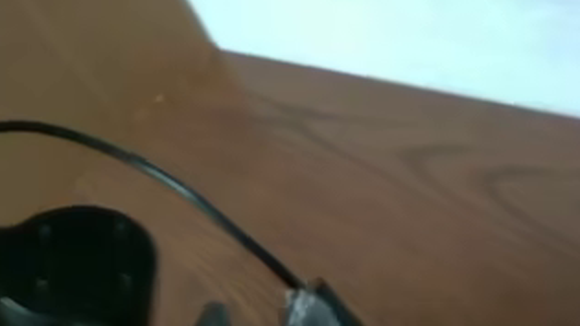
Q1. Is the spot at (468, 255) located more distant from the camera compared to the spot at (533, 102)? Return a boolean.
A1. false

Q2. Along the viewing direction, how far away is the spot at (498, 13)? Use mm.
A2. 586mm

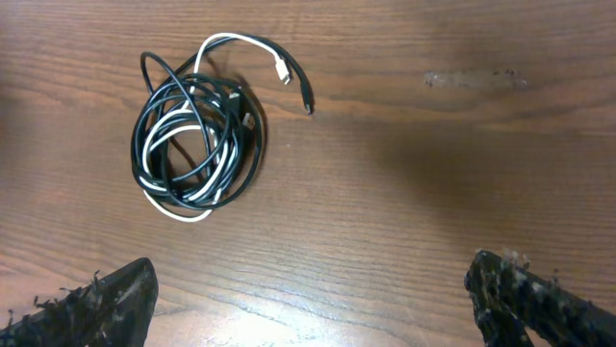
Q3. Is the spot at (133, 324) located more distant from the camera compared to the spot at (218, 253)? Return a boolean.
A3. false

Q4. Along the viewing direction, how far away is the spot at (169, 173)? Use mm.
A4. 303mm

